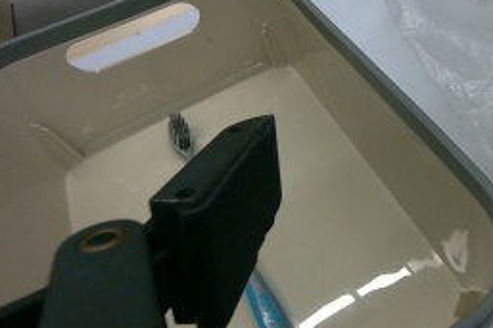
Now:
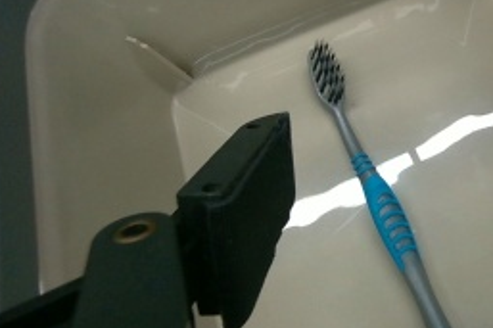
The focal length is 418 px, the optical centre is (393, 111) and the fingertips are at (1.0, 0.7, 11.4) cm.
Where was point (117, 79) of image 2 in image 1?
[21, 152]
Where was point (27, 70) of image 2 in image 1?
out of view
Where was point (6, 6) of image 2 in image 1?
out of view
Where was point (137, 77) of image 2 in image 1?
[38, 155]
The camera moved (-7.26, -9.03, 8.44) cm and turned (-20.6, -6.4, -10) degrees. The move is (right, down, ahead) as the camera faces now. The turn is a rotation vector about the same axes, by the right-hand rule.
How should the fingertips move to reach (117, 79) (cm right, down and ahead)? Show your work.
Same point in image 1: (21, 152)
Lens distortion: small
With the camera's turn undone = (21, 152) rotated by (20.6, 6.4, 10) degrees = (91, -58)
Shift in y = -58 - 79 = -137 px
Pixels from centre = -58 - 111 = -169 px
Depth = (focal length * move down - pixels from centre * move ahead) / shift = (418 * (-9.03) - (-169) * 8.44) / (-137) = (-3774.54 - (-1426.36)) / (-137) = -2348.18 / (-137) = 17.1 cm
Right of the camera = (x - centre x) * depth / focal length = (117 - 393) * 17.1 / 418 = -11.3 cm
Down from the camera = (y - centre y) * depth / focal length = (79 - 111) * 17.1 / 418 = -1.3 cm
From the fingertips = (right, down, depth) - fingertips = (-11.3, -1.3, 17.1) - (1.0, 0.7, 11.4) = (-12.3, -2.0, 5.7) cm
If I closed now, would that point be between the fingertips? no
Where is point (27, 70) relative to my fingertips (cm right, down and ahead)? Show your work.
Same point in image 1: out of view, so can't triangulate
Depth ~ 13.1 cm
Right of the camera = (x - centre x) * depth / focal length = (27 - 393) * 13.1 / 418 = -11.5 cm
Down from the camera = (y - centre y) * depth / focal length = (70 - 111) * 13.1 / 418 = -1.3 cm
From the fingertips = (right, down, depth) - fingertips = (-11.5, -1.3, 13.1) - (1.0, 0.7, 11.4) = (-12.5, -2.0, 1.7) cm
If I closed now, would that point be between the fingertips? no
